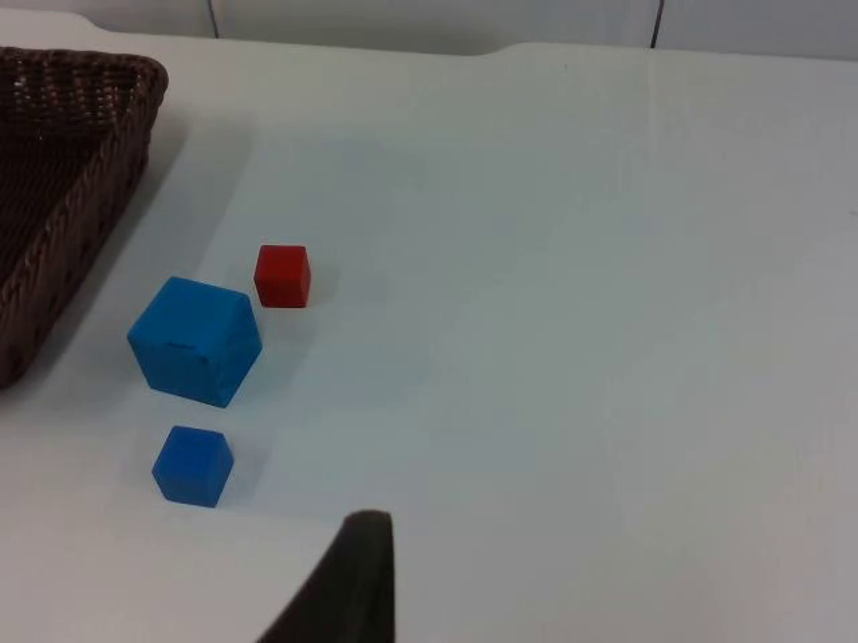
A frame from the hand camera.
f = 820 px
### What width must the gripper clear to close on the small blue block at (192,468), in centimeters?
4 cm

